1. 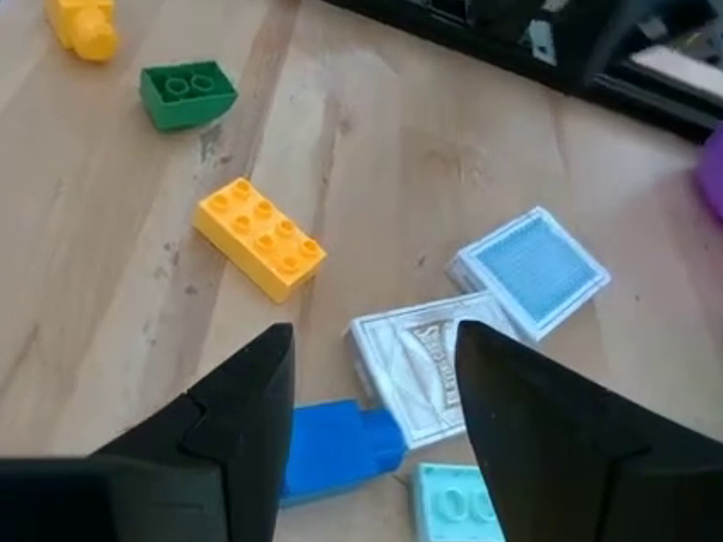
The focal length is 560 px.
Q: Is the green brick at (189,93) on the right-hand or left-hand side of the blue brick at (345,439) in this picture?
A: left
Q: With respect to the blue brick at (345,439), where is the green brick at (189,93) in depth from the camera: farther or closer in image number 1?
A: farther
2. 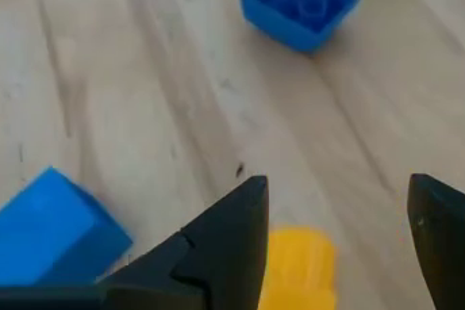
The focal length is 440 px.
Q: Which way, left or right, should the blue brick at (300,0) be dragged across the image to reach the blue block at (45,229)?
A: left
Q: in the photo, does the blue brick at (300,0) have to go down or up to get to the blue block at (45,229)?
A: down
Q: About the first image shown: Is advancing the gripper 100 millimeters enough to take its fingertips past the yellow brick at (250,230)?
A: no
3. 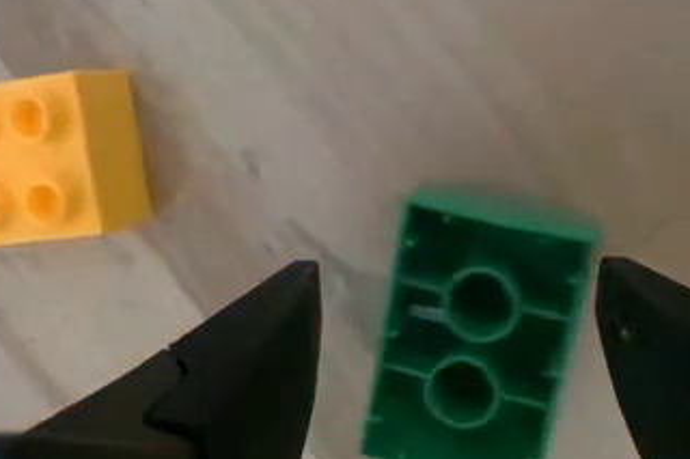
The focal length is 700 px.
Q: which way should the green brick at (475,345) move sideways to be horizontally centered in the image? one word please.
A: left
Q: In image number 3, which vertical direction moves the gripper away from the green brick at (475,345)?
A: up
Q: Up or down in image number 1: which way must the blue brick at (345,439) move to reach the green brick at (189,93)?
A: up
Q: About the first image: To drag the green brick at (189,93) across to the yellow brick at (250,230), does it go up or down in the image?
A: down
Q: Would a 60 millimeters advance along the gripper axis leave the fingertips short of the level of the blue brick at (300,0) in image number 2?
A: yes
